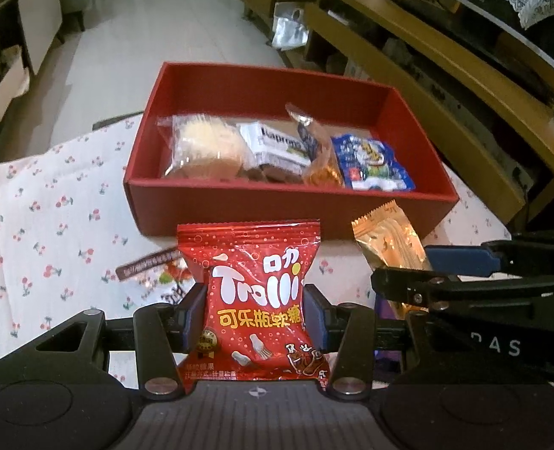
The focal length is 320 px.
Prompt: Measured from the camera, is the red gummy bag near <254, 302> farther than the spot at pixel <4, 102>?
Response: no

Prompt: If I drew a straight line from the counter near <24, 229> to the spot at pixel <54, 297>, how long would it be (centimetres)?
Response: 8.3 cm or so.

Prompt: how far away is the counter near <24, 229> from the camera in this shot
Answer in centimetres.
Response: Depth: 23.2 cm.

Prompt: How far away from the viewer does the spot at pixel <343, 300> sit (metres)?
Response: About 0.261 m.

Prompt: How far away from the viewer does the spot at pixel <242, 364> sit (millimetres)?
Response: Looks like 129 mm.

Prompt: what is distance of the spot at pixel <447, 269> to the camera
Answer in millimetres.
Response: About 182 mm.

